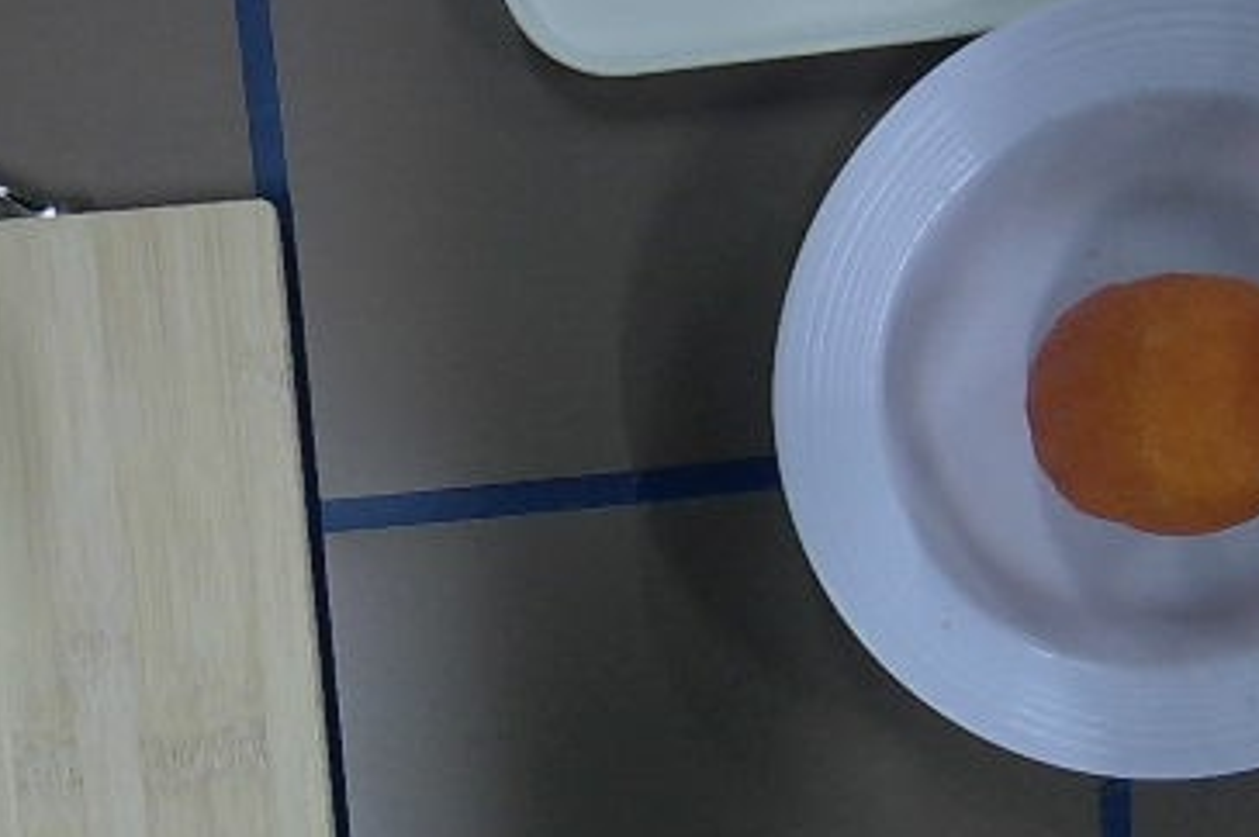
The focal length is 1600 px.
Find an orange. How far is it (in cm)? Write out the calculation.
Position in the image: (1181, 385)
Endpoints: (1179, 274), (1179, 534)
Span in the image = 534 - 274 = 260 px
True span ≈ 6.8 cm
Depth = focal length · true span / span in the image = 1600 · 6.8 / 260 = 41.8 cm
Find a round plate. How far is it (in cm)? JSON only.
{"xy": [1226, 126], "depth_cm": 45.0}
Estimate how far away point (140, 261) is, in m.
0.47
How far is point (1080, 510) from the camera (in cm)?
45.8
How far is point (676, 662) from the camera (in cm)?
49.2
